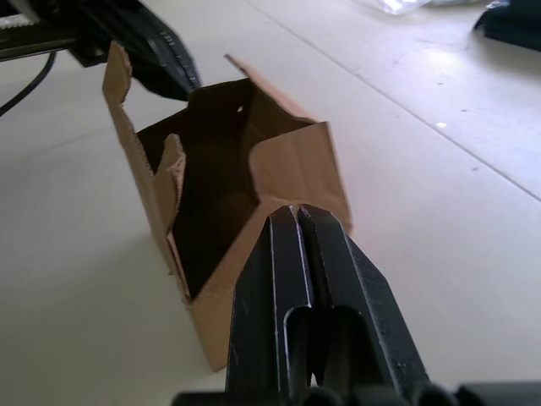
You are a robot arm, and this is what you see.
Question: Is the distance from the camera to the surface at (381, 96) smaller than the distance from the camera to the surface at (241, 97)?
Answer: no

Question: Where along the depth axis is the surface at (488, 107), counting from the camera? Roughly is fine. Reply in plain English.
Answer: Somewhere near 27 cm.

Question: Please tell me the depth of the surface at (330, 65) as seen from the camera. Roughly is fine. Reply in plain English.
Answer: About 34 cm.

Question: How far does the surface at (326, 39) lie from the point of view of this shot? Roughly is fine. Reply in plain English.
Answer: The camera is 39 cm from the surface at (326, 39).

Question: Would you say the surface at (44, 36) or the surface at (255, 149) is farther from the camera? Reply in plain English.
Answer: The surface at (44, 36), it's more distant.

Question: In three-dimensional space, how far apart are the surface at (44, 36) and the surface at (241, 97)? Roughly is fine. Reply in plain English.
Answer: 10 cm or so.

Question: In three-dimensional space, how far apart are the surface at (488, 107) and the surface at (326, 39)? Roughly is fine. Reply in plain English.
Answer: Best guess: 20 cm.

